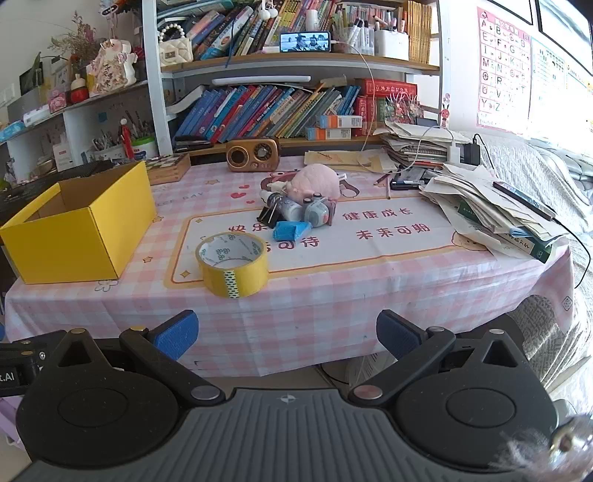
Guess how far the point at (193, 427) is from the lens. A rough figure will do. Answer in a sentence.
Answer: It's roughly 4 centimeters from the lens.
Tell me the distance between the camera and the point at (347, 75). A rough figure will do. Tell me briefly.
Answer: Depth: 86 centimeters.
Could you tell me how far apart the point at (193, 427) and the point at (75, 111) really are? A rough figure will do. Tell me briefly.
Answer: Around 119 centimeters.
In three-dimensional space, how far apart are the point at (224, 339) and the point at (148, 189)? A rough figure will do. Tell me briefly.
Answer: Estimated: 32 centimeters.
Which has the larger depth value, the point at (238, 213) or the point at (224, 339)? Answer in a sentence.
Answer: That's the point at (238, 213).
